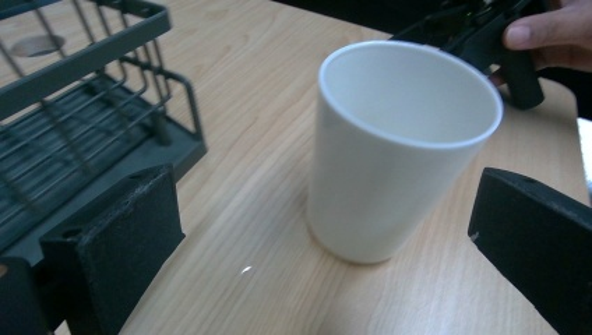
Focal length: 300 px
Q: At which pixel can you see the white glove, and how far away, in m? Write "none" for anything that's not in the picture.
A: none
Q: To grasp the cup at (398, 152), what opening width is needed, in m? Leave out the unit. Write "none" for anything that's not in the picture.
A: 0.069
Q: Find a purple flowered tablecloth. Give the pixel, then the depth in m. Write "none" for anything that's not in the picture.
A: none
